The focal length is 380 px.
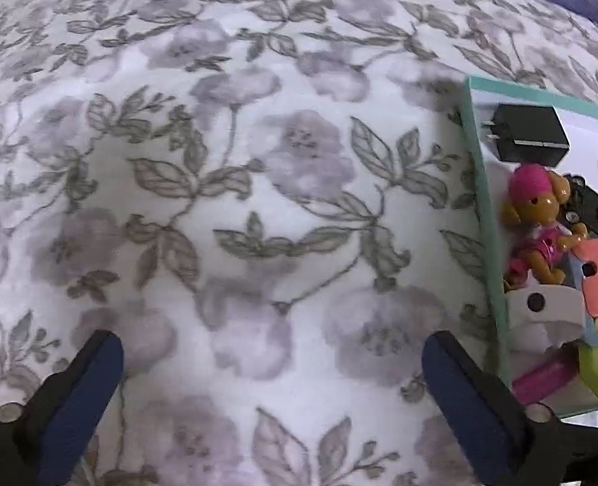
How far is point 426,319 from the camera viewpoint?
20.2 cm

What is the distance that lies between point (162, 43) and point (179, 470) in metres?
0.324

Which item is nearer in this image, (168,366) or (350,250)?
(168,366)

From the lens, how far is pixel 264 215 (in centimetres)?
22.7

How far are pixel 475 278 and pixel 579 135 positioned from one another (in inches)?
7.29

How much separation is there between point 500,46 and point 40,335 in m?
0.456

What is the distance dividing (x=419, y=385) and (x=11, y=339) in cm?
25.7

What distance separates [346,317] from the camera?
0.668 feet

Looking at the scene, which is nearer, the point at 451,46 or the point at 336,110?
the point at 336,110

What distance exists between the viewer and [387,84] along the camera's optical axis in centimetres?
26.8

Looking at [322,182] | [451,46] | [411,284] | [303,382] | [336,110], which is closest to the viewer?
[303,382]

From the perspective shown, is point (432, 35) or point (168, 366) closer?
point (168, 366)

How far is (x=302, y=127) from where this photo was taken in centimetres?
25.2

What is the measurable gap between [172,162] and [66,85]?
0.150m

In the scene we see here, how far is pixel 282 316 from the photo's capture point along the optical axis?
0.668 ft

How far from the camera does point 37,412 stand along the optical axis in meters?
0.063

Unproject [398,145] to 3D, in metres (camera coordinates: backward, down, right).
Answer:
(-0.246, -0.066, 0.069)

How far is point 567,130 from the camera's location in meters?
0.255

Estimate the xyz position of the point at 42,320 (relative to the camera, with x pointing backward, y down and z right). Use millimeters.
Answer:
(-198, 52, -164)

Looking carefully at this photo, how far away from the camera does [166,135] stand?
9.87 inches

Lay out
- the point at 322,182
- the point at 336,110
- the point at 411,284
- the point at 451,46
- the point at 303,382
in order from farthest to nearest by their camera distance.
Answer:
the point at 451,46
the point at 336,110
the point at 322,182
the point at 411,284
the point at 303,382

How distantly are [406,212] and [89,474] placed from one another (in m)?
0.250

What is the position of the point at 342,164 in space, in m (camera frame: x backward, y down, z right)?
(-0.240, -0.050, 0.029)
